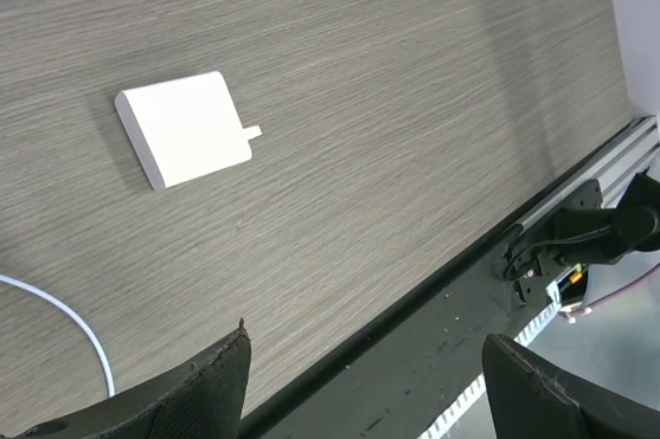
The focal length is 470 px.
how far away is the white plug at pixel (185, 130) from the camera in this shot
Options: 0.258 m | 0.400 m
0.258 m
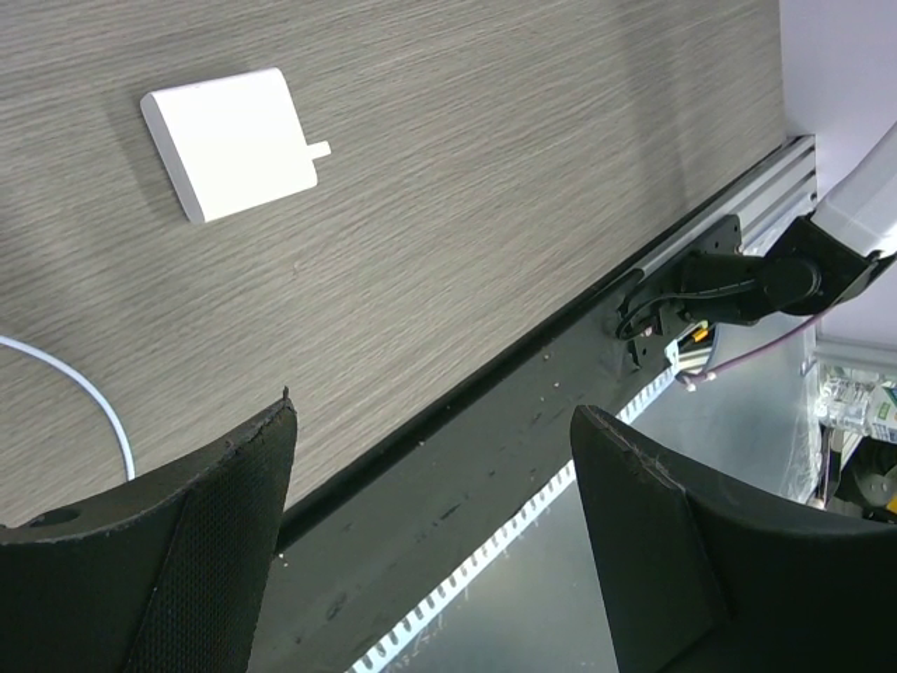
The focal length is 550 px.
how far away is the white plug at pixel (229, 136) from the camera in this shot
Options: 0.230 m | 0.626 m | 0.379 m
0.230 m
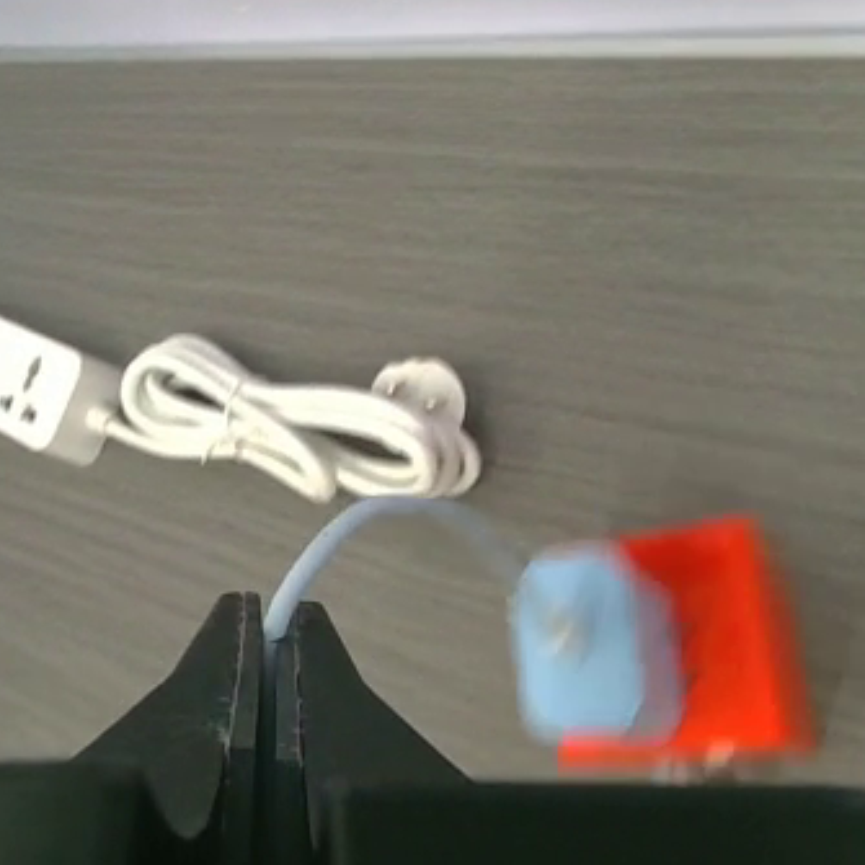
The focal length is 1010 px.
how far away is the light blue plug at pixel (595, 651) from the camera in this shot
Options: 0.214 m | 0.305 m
0.214 m
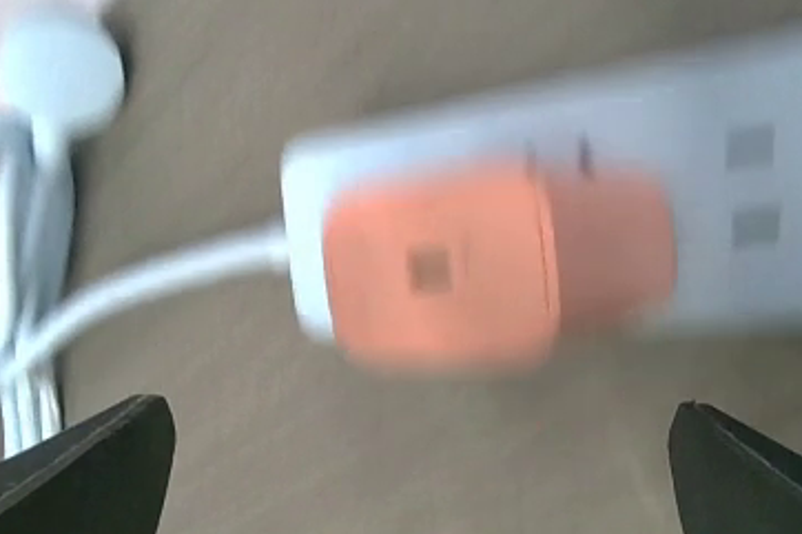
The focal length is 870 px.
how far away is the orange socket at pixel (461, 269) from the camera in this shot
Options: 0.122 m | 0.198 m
0.122 m
